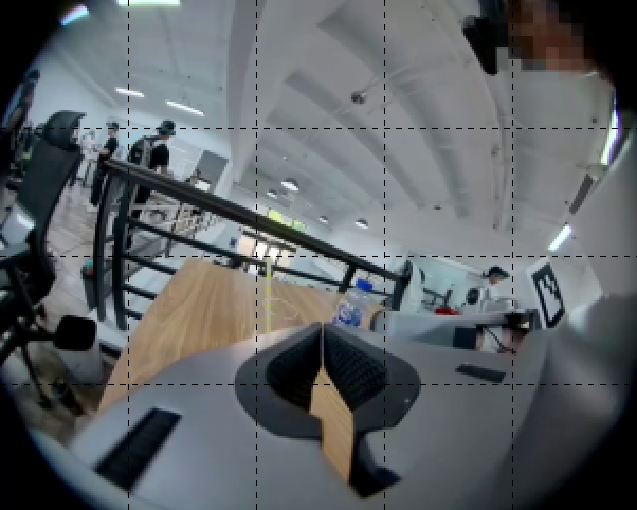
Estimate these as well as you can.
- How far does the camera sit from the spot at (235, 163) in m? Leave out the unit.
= 3.95
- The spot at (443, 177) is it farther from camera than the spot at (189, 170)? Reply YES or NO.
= NO
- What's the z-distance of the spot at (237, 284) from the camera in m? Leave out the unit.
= 0.55
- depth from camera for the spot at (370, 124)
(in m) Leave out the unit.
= 2.80
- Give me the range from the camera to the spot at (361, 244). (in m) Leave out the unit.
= 7.86
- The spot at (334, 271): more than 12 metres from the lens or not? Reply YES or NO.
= NO
